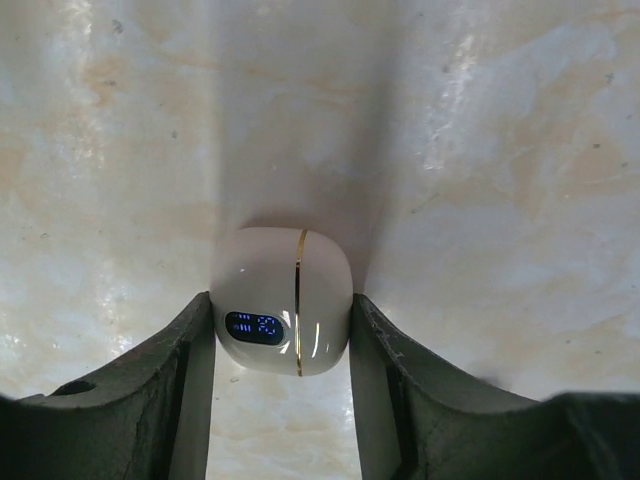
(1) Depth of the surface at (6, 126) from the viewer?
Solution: It's roughly 124 mm from the lens.
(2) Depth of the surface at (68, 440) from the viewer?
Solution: It's roughly 46 mm from the lens.
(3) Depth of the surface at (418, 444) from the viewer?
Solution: It's roughly 67 mm from the lens.
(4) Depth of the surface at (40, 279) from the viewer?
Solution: It's roughly 155 mm from the lens.
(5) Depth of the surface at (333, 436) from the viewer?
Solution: It's roughly 198 mm from the lens.
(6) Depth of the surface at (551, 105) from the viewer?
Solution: It's roughly 116 mm from the lens.
